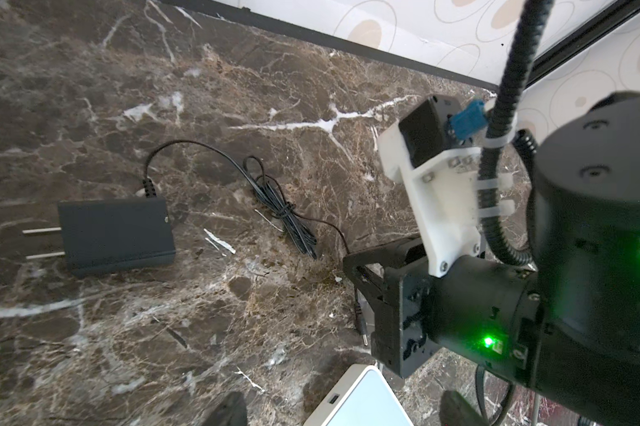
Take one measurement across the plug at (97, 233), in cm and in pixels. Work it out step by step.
Actual span ≈ 3.7 cm
Edges: (93, 201), (103, 273)
Span in the image = sqrt((103 - 93)^2 + (273 - 201)^2) = 73 px
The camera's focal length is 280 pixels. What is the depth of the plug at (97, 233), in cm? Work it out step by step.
Distance = focal length * actual span / span in the image = 280 * 3.7 / 73 = 14.2 cm
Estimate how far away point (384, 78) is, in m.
0.370
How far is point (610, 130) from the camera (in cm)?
8.8
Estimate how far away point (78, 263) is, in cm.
14.3
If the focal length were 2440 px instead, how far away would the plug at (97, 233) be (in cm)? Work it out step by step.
Distance = focal length * actual span / span in the image = 2440 * 3.7 / 73 = 123.7 cm
